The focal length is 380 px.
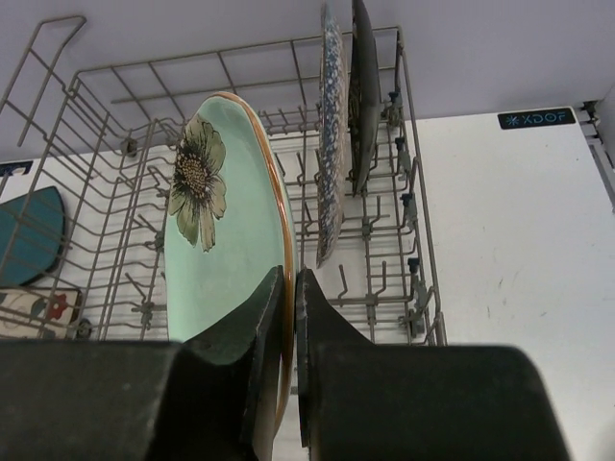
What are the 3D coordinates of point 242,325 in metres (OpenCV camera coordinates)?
(-0.015, 0.021, 0.088)

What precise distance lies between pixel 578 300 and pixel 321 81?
0.423 meters

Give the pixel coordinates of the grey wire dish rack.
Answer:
(116, 134)

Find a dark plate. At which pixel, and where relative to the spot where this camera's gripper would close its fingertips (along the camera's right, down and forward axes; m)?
[364,96], offset (0.067, -0.166, 0.251)

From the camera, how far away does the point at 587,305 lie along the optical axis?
0.460 meters

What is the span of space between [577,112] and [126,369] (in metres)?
0.753

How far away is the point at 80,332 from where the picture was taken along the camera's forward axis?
1.775 feet

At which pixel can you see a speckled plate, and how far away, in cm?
(332,134), 29.1 cm

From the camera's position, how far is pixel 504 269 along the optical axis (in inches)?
19.53

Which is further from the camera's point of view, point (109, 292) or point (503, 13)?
point (109, 292)

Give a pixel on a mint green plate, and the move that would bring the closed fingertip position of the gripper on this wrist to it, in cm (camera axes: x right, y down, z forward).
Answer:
(226,235), offset (-3.8, -1.7, 5.4)

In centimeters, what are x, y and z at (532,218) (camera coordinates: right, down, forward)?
(31.4, -2.5, 52.1)

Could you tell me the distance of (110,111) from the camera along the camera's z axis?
0.642 metres

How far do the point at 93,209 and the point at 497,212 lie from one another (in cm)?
66.0

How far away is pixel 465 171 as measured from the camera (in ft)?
1.874

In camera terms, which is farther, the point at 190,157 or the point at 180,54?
the point at 180,54

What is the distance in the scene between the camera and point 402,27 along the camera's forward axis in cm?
49.8

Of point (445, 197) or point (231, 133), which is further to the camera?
point (445, 197)

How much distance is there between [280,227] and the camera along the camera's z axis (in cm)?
14.8

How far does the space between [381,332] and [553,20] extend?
1.509 feet

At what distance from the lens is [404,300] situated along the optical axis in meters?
0.466
